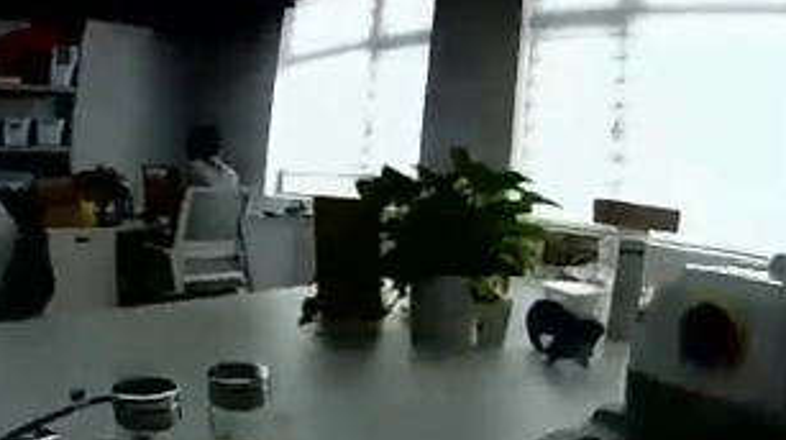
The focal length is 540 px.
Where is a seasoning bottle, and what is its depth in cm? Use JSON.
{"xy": [239, 385], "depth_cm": 40.8}
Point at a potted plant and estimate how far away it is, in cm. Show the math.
Location: (459, 231)
Endpoints: (446, 173), (496, 342)
Size in pixels = √((496 − 446)² + (342 − 173)²) = 176 px
Physical size ≈ 34.1 cm
Depth = focal length × physical size / size in pixels = 540 × 34.1 / 176 = 104.6 cm
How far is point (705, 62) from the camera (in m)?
2.191
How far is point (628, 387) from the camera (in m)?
0.211
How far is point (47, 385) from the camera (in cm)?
57.5
